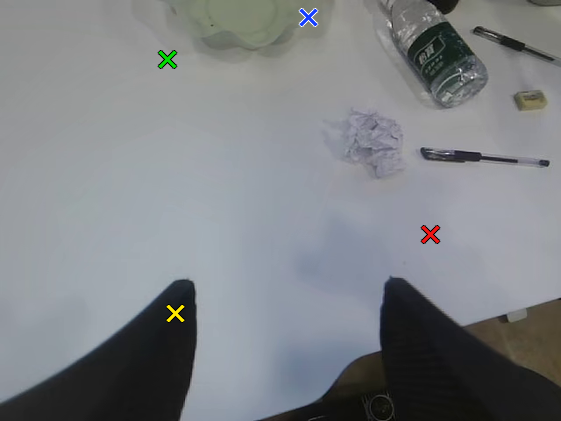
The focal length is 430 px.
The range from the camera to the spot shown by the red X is 45.4 centimeters.
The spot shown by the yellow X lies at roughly 10.0 centimeters from the camera.
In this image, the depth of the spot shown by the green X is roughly 51.6 centimeters.
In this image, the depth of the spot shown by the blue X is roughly 55.5 centimeters.
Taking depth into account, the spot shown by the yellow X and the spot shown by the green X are 47.1 centimeters apart.
